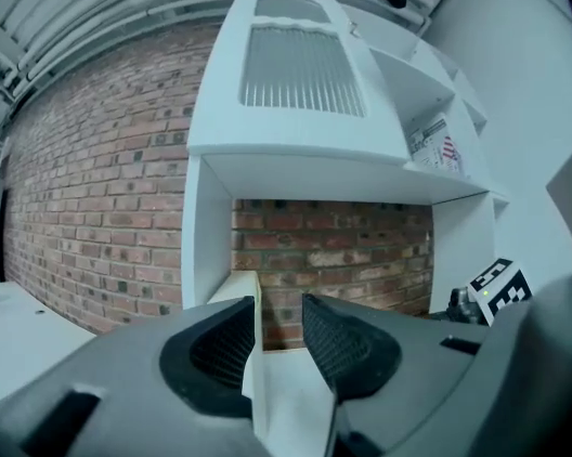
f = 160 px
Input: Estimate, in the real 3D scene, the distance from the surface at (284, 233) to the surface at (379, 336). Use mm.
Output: 437 millimetres.
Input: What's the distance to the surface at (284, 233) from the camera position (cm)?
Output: 49.0 centimetres.
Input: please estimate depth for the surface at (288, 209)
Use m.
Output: 0.494 metres.
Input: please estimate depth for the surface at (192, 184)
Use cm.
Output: 17.0 centimetres.
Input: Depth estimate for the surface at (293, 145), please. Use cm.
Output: 17.0 centimetres.
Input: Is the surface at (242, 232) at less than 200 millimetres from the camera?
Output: Nope.
